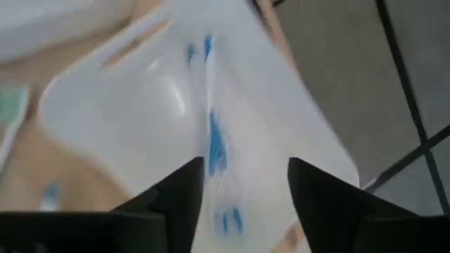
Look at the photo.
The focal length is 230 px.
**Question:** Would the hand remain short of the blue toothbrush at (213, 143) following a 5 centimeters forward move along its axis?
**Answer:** yes

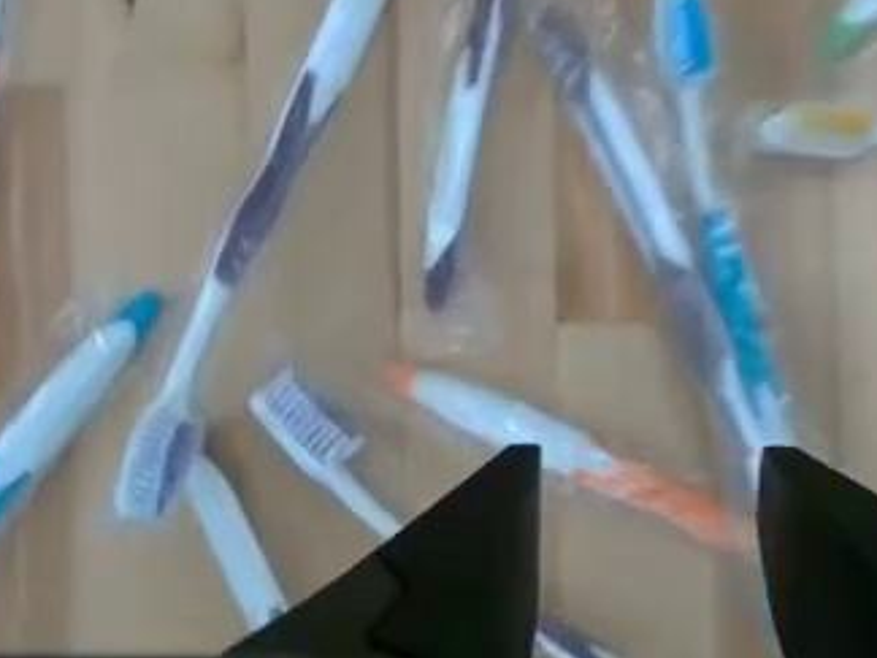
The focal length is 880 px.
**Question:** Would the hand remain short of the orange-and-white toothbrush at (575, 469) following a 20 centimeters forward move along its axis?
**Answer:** no

